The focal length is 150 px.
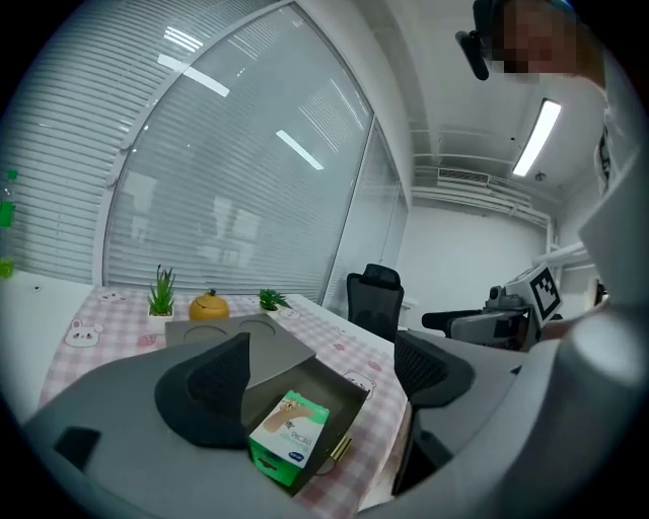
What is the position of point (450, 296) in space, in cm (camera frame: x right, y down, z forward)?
(217.2, 66.4, 214.7)

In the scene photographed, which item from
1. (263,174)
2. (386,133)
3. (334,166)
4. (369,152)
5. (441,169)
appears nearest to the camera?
(263,174)

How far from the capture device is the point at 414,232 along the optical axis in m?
2.70

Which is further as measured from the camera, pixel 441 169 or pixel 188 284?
pixel 441 169

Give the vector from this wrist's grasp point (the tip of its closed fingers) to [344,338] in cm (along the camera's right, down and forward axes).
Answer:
(5.8, 21.3, 36.1)

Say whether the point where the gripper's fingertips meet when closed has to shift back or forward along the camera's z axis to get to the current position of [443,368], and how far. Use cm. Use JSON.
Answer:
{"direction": "back", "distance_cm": 5.8}

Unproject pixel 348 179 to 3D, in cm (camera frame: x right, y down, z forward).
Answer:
(16.0, -52.5, 95.0)

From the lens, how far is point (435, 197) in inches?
92.16

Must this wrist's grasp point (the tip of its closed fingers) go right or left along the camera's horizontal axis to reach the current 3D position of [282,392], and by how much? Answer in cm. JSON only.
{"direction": "left", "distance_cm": 7.9}

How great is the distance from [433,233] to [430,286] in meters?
0.99

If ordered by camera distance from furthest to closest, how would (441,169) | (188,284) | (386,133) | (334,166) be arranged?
(441,169)
(386,133)
(334,166)
(188,284)

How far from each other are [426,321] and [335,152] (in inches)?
36.49

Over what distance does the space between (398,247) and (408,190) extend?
1.03 metres

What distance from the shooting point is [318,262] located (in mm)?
921

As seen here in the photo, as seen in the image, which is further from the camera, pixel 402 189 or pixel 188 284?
pixel 402 189

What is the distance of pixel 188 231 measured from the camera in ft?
1.22

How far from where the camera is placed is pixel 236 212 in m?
0.48

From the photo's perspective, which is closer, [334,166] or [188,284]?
[188,284]

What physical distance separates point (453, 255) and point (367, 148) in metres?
2.46

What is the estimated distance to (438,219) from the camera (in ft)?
8.21

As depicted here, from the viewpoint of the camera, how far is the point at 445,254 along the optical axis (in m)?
2.33

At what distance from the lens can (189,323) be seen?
21.9cm

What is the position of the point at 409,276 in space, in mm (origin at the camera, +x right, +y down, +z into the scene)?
(1557, 335, 2586)

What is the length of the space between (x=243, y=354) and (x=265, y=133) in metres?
0.68

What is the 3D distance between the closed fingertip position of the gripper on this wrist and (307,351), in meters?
0.23

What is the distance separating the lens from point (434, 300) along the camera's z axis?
226.9 centimetres

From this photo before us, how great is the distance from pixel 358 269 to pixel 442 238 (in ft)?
7.12
